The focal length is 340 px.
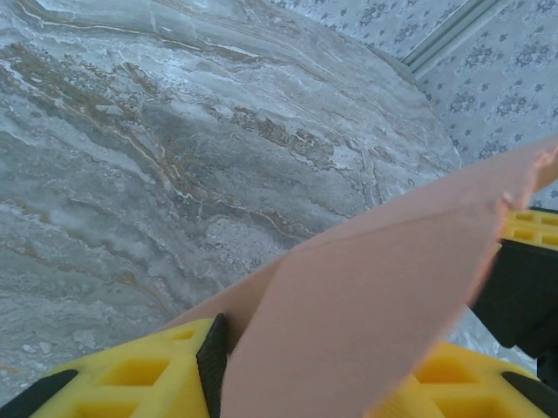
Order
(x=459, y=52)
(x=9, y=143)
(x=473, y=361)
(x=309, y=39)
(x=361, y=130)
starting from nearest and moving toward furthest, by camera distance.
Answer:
(x=473, y=361) < (x=9, y=143) < (x=361, y=130) < (x=309, y=39) < (x=459, y=52)

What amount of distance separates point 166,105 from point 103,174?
0.080 meters

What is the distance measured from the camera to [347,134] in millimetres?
399

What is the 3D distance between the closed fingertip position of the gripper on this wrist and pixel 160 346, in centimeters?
3.4

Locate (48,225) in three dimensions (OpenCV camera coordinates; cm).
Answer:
(-11.9, 0.8, 17.1)

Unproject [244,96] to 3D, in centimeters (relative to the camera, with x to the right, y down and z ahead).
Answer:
(-3.6, -10.5, 31.7)

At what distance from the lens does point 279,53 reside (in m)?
0.391

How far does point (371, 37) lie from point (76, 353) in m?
0.653

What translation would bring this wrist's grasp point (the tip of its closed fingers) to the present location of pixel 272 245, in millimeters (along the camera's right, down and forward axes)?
(-9, -9, 162)

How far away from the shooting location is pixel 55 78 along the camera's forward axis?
210mm

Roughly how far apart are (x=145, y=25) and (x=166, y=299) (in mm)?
226

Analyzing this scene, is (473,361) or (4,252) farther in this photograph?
(4,252)

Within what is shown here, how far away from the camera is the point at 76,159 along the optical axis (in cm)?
19.5

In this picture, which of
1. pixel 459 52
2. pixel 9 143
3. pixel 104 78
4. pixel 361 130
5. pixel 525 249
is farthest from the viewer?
pixel 459 52

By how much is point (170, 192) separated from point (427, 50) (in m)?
0.679

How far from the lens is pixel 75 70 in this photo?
0.726 ft

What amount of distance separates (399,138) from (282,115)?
8.74 inches

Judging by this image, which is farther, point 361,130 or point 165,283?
point 361,130

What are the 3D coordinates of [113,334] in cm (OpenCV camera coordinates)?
(-8.4, 6.2, 16.7)

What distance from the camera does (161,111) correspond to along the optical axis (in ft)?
0.818

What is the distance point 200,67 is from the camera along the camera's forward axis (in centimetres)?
29.7

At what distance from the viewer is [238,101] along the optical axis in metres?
0.307

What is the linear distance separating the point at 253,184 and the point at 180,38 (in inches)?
5.88

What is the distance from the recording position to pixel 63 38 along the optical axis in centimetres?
22.7

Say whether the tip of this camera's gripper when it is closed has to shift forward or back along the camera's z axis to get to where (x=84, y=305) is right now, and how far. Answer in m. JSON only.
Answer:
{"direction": "forward", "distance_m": 0.073}

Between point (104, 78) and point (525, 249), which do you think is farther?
point (104, 78)

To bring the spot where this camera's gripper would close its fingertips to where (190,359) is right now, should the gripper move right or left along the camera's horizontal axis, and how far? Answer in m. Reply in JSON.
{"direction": "left", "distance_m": 0.020}
